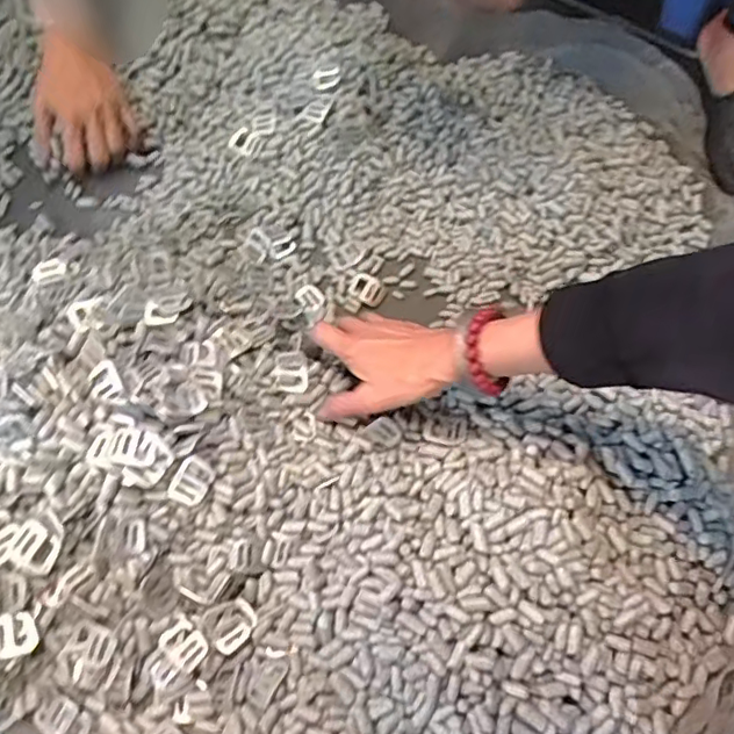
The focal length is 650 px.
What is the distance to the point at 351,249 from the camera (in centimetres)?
62.9

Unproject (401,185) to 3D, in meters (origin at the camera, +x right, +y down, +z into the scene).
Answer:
(0.035, -0.184, 0.663)

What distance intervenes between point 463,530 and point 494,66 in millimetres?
529

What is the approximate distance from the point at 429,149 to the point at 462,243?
0.377 ft

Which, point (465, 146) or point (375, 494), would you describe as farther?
point (465, 146)

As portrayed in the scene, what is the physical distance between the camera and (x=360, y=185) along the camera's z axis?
658 mm

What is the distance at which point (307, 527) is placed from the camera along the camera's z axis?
1.629 ft

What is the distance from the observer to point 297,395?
53.0 cm

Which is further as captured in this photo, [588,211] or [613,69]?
[613,69]

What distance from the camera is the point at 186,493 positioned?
474 millimetres

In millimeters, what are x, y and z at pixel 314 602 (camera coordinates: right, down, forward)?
(-38, 170, 472)

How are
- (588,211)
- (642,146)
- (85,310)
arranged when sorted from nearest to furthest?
(85,310), (588,211), (642,146)

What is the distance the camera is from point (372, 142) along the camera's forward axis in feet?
2.180

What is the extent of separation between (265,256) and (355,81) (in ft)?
0.686

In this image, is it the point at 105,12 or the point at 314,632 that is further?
the point at 105,12

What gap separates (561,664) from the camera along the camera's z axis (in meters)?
0.433

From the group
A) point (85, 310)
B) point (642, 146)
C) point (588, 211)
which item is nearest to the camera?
point (85, 310)

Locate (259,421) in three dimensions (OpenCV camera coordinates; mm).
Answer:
(-84, 42, 512)

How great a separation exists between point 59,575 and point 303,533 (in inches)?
6.76

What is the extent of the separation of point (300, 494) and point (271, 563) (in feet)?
0.185

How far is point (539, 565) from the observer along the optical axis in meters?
0.438

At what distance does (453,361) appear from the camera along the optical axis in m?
0.442

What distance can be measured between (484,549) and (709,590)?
0.176 meters
